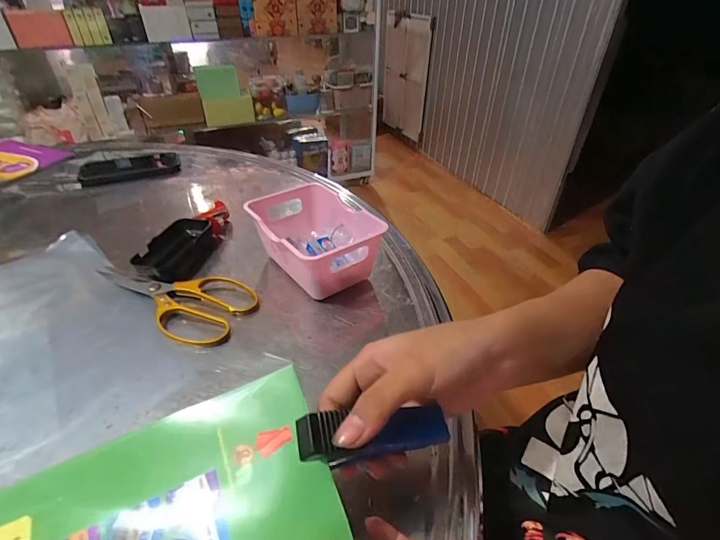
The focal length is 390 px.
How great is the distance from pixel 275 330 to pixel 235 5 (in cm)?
175.6

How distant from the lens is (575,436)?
23.0 cm

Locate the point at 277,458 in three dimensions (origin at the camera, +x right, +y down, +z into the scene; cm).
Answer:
(-4.5, 10.3, 21.2)

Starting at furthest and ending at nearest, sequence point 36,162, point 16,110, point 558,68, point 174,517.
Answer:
point 558,68 > point 16,110 > point 36,162 > point 174,517

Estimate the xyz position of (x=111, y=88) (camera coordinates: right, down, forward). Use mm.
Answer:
(-1240, -907, 1929)

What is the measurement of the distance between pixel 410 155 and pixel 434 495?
2.668 m

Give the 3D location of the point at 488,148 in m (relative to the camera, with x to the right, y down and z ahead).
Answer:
(0.900, -0.854, 2.715)

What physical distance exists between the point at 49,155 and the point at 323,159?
1.501m

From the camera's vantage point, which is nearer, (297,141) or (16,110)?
(16,110)

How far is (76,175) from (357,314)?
0.578 m

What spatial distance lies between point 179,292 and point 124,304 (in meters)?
0.055

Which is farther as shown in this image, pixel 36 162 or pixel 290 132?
pixel 290 132

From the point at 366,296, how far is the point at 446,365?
0.713 ft

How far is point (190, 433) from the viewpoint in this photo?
0.719ft

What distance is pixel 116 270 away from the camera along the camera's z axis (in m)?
0.452

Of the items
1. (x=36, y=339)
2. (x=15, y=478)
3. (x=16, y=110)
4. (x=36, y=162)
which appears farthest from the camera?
(x=16, y=110)

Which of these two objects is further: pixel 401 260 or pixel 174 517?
pixel 401 260

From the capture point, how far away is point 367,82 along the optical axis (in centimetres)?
207.1

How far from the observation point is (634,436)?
1.123 feet

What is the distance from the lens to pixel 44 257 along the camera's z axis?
1.592 ft

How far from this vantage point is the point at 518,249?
175.3cm

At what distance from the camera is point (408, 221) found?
2114 millimetres

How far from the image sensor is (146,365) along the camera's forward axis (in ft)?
1.146
